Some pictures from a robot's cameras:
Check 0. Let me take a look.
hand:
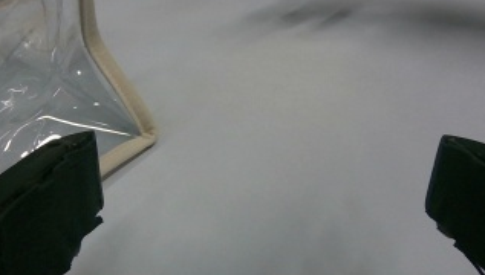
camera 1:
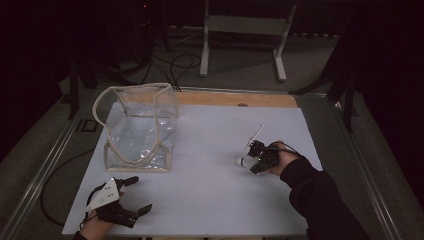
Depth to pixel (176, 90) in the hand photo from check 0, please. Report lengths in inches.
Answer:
About 9.8 inches
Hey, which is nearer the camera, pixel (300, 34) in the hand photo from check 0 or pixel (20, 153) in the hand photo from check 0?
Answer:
Pixel (20, 153) in the hand photo from check 0
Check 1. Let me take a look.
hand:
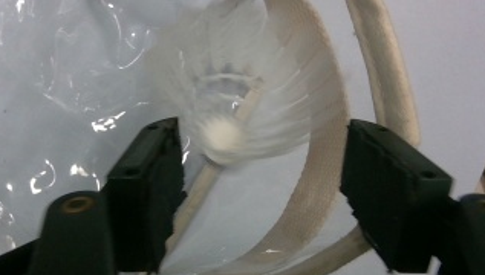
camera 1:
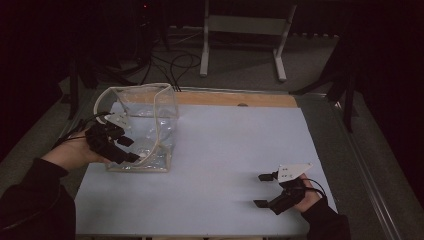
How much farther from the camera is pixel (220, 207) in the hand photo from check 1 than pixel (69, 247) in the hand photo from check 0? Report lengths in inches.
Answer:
7.2 inches
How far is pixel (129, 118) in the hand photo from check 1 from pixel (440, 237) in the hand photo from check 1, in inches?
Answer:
About 9.4 inches
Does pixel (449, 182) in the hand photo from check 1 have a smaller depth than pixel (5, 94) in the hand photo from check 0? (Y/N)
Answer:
Y
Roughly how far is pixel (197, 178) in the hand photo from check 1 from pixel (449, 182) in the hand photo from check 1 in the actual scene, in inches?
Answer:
About 8.0 inches
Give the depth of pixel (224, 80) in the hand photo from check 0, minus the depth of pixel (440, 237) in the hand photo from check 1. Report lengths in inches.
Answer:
7.6 inches
